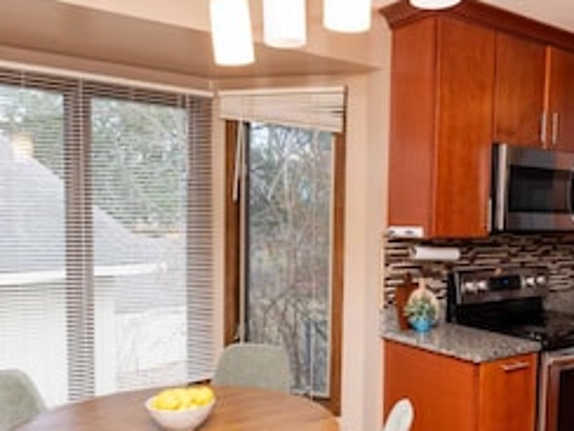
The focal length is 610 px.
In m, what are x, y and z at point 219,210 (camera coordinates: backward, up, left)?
(-3.21, 0.01, 0.32)

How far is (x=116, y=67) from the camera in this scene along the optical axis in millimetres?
2993

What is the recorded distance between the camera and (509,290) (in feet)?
10.6

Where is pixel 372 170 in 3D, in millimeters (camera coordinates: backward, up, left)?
(-2991, 209, -440)

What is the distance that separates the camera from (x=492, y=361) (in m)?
2.41

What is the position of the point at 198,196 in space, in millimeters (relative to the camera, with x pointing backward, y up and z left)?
(-3172, 82, 416)

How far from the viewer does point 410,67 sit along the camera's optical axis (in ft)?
9.16

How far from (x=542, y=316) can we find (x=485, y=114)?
1.17m

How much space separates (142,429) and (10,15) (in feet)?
5.02

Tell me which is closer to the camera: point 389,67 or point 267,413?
point 267,413

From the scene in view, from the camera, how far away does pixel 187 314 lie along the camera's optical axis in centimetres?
315

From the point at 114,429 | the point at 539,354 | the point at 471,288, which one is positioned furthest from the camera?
the point at 471,288

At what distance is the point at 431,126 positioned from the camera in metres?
2.69

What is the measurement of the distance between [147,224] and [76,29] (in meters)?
0.94

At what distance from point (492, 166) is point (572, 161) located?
1.78 feet

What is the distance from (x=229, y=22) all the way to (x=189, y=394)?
3.74 ft

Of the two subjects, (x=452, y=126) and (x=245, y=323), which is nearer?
(x=452, y=126)

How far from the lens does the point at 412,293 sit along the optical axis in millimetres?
2921

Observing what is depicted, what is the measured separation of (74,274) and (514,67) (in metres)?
2.28

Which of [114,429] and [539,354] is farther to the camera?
[539,354]

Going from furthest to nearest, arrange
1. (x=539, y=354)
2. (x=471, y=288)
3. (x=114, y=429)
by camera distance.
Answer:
1. (x=471, y=288)
2. (x=539, y=354)
3. (x=114, y=429)

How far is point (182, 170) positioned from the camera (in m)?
3.13

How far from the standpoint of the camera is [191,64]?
9.78ft
